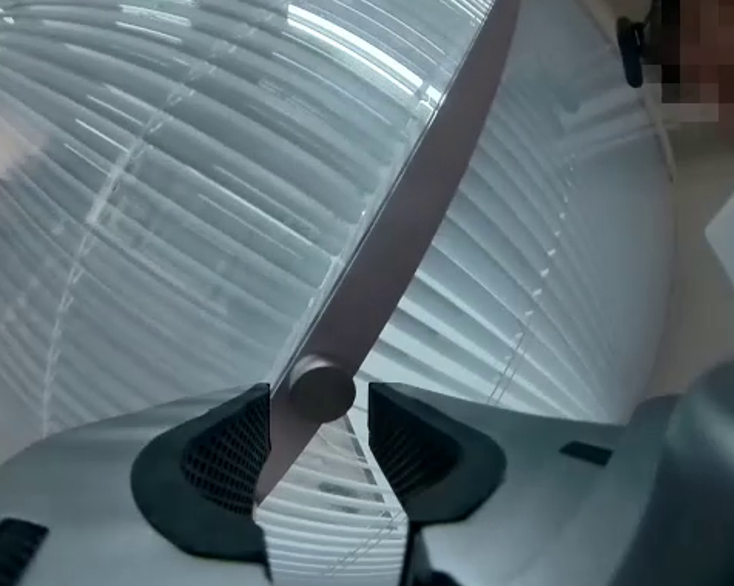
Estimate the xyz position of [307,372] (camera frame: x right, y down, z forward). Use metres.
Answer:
(-0.025, 0.035, 0.096)

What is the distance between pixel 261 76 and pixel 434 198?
0.534ft

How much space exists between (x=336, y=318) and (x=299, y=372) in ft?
0.10

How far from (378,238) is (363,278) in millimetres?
21

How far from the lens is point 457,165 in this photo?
0.363 ft

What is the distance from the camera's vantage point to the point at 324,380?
0.10 metres

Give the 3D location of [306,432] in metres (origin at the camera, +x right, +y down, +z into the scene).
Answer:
(-0.028, 0.070, 0.105)

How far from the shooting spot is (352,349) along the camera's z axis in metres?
0.11

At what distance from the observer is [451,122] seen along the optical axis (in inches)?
4.19

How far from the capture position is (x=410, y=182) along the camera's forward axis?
10.5 centimetres

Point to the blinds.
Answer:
(136, 156)

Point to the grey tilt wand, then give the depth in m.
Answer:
[414, 187], 0.106 m

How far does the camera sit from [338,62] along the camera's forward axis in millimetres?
141

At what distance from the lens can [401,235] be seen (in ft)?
0.36

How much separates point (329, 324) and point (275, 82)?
18.4 centimetres

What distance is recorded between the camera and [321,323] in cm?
10.2
